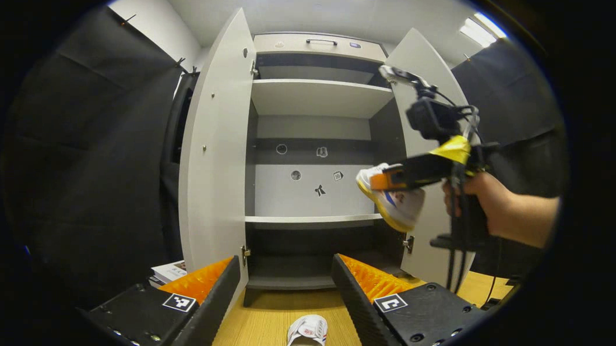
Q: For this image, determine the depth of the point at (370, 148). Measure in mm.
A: ~748 mm
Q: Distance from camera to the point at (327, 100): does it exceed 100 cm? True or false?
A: False
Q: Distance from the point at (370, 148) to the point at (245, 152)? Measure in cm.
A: ~51.7 cm
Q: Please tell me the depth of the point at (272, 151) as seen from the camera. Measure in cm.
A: ~71.0 cm
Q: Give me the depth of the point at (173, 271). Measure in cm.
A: ~39.5 cm
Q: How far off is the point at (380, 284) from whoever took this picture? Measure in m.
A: ~0.092 m
